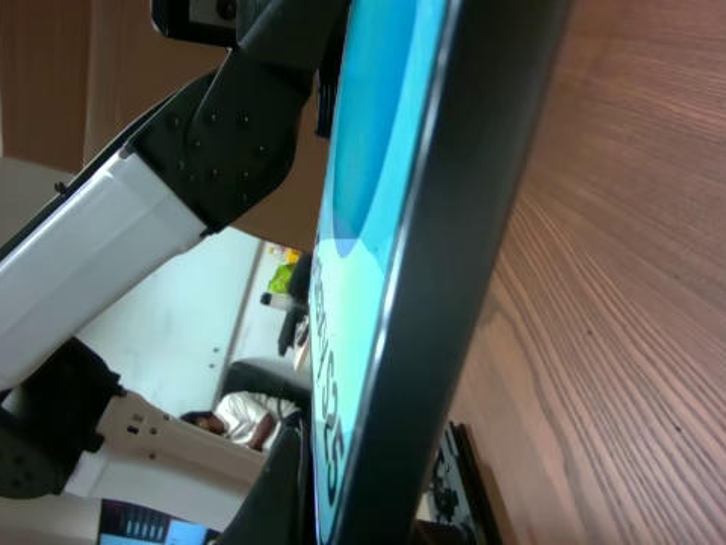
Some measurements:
(1) Report the depth value at the spot at pixel <294, 286>.
(A) 91.9cm (B) 190.5cm
Solution: (B) 190.5cm
(2) Report the depth value at the spot at pixel <262, 359>.
(A) 275.0cm (B) 138.1cm (C) 69.4cm
Solution: (A) 275.0cm
(3) Report the depth value at the spot at pixel <77, 280>.
(A) 46.3cm (B) 24.5cm (C) 12.9cm (D) 6.8cm
Solution: (B) 24.5cm
(4) Report the depth value at the spot at pixel <241, 336>.
(A) 139.6cm (B) 270.0cm
Solution: (B) 270.0cm
(5) Report the depth value at the spot at pixel <24, 146>.
(A) 38.8cm (B) 78.4cm
Solution: (B) 78.4cm
